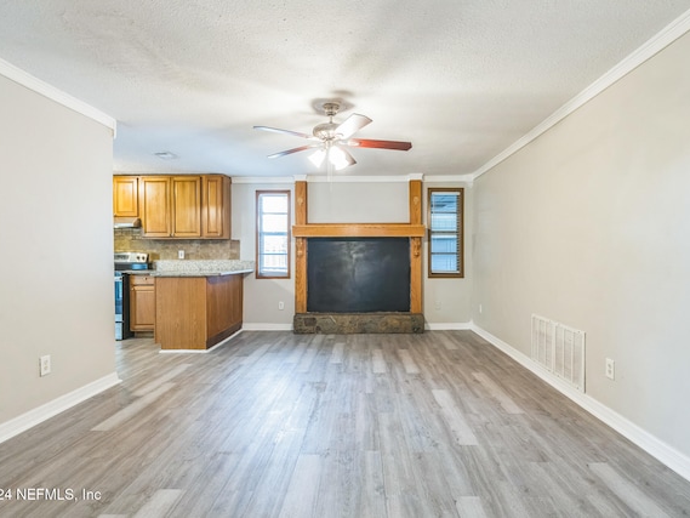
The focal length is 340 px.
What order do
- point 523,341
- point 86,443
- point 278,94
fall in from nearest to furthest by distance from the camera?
point 86,443
point 278,94
point 523,341

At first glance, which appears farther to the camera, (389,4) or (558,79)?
(558,79)

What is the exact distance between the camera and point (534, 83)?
7.77 feet

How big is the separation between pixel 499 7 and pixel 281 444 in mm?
2682

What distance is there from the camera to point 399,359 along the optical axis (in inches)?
148

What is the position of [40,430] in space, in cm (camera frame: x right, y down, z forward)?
(-201, 113, 228)

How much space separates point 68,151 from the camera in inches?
106

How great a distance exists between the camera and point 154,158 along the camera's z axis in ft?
14.1

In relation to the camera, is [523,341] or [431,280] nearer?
[523,341]

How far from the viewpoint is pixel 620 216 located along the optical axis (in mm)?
2163

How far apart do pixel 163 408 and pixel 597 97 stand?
396 cm

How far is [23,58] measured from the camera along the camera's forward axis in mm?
2172

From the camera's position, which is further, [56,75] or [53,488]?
[56,75]

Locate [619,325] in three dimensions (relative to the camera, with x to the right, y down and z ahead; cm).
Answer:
(181, 44, 216)

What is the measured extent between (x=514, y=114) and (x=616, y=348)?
2036 mm

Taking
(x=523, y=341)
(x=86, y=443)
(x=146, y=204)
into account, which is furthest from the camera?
(x=146, y=204)

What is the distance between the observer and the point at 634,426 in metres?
2.01

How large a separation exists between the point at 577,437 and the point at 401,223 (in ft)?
12.1

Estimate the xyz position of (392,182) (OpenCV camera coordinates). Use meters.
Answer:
(0.76, -1.21, 5.32)

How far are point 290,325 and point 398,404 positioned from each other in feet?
9.96

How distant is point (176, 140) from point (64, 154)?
3.70 ft

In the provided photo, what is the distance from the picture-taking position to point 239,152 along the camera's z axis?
4.02 m

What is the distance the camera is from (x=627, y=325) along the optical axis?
209cm
